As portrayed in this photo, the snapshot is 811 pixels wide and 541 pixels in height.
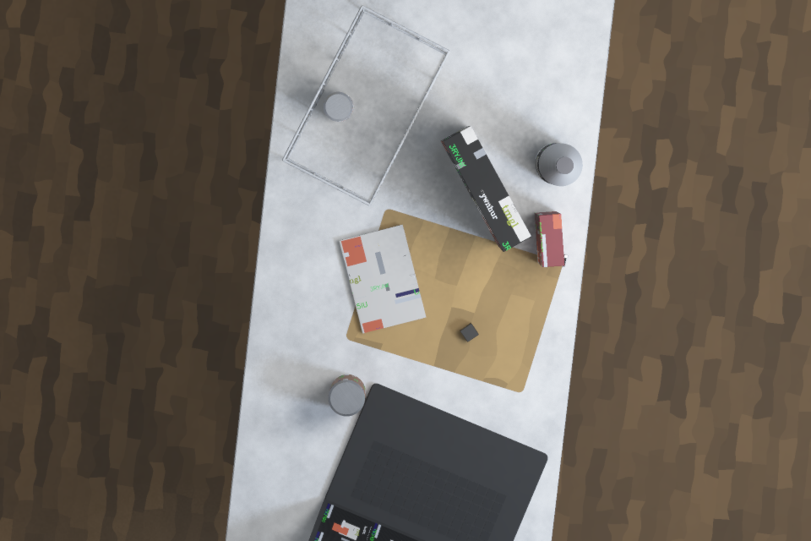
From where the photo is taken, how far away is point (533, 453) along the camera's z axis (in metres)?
5.083

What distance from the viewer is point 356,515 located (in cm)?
507.8

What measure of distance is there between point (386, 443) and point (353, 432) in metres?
0.064

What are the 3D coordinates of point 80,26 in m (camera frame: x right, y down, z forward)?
(-0.673, -0.505, 5.735)

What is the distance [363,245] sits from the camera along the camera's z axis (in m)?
5.063

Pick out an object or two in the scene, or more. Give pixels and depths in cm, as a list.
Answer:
- box (549, 238): 490.7 cm
- bottle (558, 164): 476.8 cm

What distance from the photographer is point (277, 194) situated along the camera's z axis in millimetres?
5071

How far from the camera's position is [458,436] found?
5081 millimetres

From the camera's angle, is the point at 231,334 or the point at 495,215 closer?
the point at 495,215

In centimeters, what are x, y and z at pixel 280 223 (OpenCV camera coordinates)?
(-23.0, -8.6, 507.3)

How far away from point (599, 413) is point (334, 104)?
116.5cm

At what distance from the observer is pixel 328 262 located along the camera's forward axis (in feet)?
16.656

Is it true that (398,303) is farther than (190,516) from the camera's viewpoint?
No

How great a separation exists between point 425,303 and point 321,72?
465mm

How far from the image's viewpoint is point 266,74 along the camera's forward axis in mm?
5741

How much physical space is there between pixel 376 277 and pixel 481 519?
1.590 feet

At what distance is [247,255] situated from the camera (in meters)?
5.759
